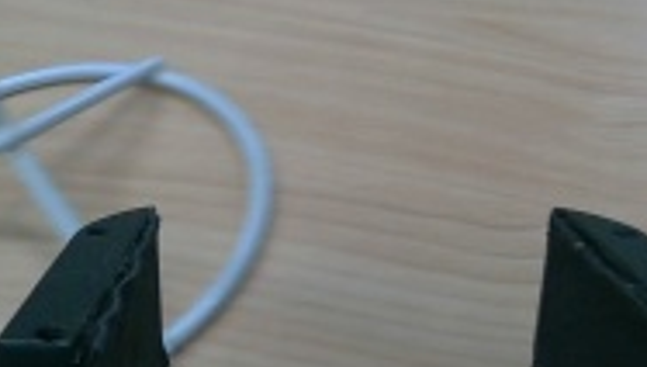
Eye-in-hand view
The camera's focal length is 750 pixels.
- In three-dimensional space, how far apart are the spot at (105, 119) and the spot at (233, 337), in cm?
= 9.9
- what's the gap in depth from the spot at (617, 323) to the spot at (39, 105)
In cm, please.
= 17.3
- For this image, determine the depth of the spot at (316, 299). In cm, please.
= 19.7
